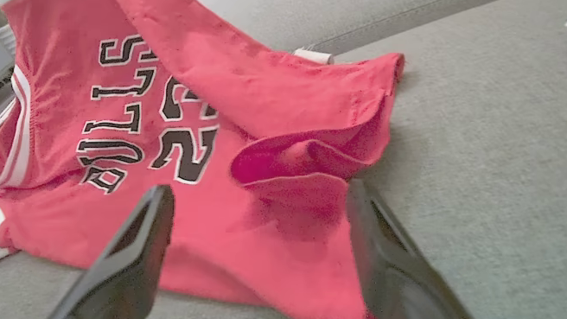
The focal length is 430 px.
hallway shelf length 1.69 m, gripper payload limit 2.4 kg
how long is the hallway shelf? 1.69 m
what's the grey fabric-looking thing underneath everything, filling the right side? It looks like a grey upholstered couch or cushion.
Which of point (x=41, y=169) and the hem at (x=302, y=183) is the camera farther from? point (x=41, y=169)
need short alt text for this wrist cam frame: Two dark gripper fingers reaching toward a crumpled red Bulls 23 jersey on grey upholstery.
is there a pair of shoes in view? No, no shoes.
Could you estimate how far point (x=426, y=8) is from the camera? roughly 51.9 centimeters
